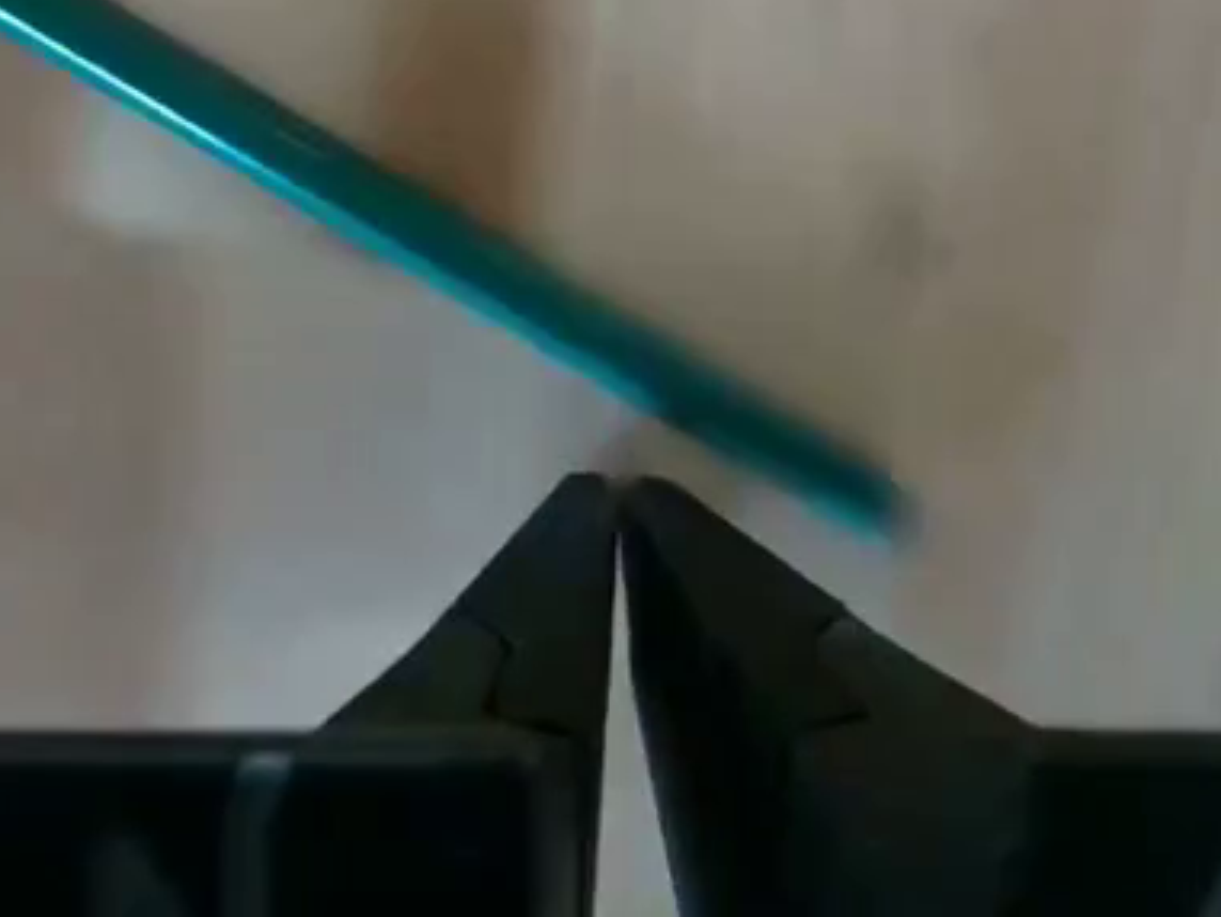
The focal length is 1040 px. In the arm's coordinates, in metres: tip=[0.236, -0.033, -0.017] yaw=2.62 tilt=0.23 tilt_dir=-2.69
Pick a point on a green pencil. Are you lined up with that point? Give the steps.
Green pencil: at (248, 133)
Spot straight below the gripper: (635, 530)
Offset right in the image ≈ -0.037 m
Offset up in the image ≈ 0.041 m
Image right, in the arm's axes = (cos(yaw), sin(yaw)) = (cos(2.62), sin(2.62)) = (-0.867, 0.498)
Image up, in the arm's axes = (-sin(yaw), cos(yaw)) = (-0.498, -0.867)
Move = offset right * image right + offset up * image up = -0.037 * (-0.867, 0.498) + 0.041 * (-0.498, -0.867) = (0.012, -0.054) m
New position = tip + move = (0.236, -0.033) + (0.012, -0.054) = (0.248, -0.087) m
Length of the move = sqrt(0.012^2 + (-0.054)^2) = 0.055 m
Lined up (within 0.02 m)? 0.055 >= 0.02, so no
